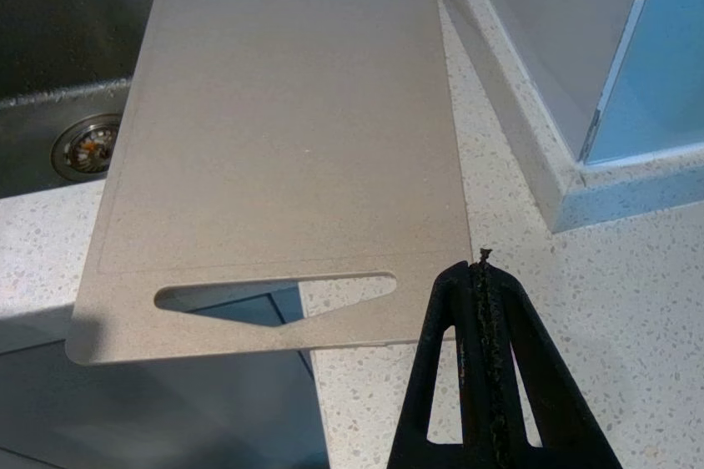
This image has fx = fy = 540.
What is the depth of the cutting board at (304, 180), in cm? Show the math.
Physical size ≈ 25.3 cm
Edges: (107, 180), (460, 180)
Apparent size = 460 - 107 = 353 px
Distance from the camera = focal length * physical size / apparent size = 540 * 25.3 / 353 = 38.7 cm
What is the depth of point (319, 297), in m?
0.338
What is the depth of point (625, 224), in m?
0.363
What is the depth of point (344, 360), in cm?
32.1
